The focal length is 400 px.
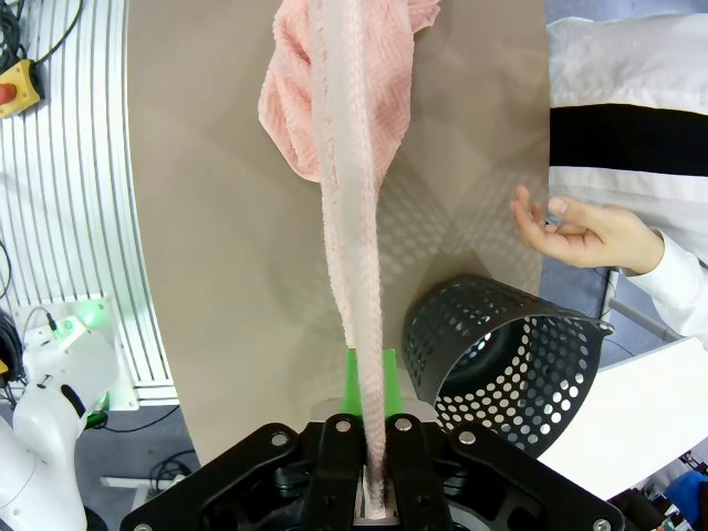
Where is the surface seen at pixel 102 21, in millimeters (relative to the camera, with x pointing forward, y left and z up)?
(474, 423, 420)

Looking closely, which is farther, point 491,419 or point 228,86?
point 491,419

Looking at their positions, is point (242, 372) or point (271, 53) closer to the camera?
point (271, 53)

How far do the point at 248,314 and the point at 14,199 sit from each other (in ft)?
1.676

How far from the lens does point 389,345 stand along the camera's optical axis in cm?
59.8

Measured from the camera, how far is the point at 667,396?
0.863 m

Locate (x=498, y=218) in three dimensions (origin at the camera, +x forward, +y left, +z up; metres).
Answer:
(0.569, -0.212, 0.082)

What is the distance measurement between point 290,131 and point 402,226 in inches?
7.84

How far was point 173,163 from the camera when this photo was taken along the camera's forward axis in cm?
46.1

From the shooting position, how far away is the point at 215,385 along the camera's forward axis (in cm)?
56.6

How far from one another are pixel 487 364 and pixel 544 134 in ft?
1.253

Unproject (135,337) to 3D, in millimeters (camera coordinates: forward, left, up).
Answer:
(656, 406, -119)

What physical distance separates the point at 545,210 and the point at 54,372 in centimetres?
82.1

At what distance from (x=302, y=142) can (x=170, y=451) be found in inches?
69.94

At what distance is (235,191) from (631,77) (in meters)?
0.528

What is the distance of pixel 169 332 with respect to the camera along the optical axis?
527mm

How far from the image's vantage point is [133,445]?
5.287ft

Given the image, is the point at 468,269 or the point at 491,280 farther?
the point at 468,269

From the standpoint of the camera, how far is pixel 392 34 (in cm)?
40.1

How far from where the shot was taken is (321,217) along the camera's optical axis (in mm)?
517

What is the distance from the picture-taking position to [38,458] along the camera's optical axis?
36.7cm
